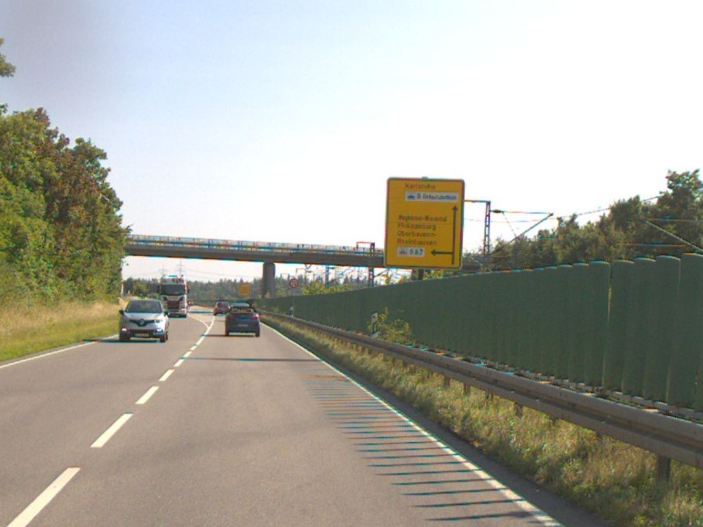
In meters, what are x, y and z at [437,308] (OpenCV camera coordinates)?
(1.52, 0.78, 24.59)

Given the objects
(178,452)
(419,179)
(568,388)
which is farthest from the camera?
(419,179)

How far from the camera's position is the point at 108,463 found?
12.7 metres

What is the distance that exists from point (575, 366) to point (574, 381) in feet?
0.85

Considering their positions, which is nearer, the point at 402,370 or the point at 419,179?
the point at 402,370

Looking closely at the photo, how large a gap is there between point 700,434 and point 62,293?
70.1 m

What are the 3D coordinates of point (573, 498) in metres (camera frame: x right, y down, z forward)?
(1.78, 1.80, 11.05)

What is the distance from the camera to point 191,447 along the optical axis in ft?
46.5

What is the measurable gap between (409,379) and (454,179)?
53.0 ft

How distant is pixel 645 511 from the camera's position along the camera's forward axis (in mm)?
10145

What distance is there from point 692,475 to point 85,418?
8.61 m

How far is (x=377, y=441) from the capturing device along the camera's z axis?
50.7 ft

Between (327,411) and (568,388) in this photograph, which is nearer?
(568,388)

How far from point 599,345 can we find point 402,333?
586 inches

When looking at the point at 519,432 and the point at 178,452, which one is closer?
the point at 178,452

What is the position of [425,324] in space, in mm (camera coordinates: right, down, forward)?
(1398, 1105, 26247)

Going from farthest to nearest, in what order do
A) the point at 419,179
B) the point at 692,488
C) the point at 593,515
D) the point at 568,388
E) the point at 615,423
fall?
the point at 419,179 → the point at 568,388 → the point at 615,423 → the point at 692,488 → the point at 593,515

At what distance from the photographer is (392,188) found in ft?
132

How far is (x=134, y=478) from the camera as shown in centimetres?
1190

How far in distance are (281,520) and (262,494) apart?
1501mm

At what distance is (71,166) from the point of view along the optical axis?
75.2 m

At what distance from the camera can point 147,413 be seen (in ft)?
60.5

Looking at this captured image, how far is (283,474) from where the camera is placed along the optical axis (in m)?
12.3
